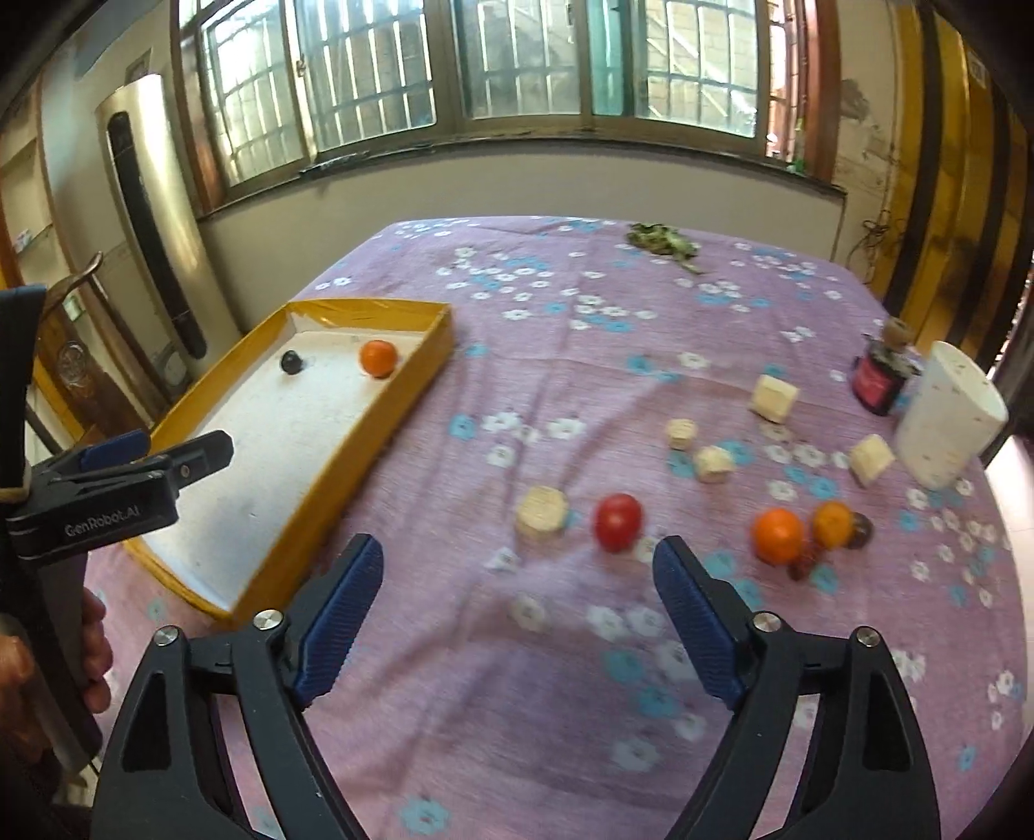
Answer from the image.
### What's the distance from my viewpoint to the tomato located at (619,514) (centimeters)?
Its depth is about 20.8 centimeters.

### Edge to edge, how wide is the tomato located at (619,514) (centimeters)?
2.7 centimeters or so.

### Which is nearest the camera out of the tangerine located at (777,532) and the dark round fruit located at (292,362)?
Looks like the tangerine.

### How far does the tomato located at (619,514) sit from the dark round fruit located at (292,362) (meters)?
Roughly 0.341 meters in a straight line.

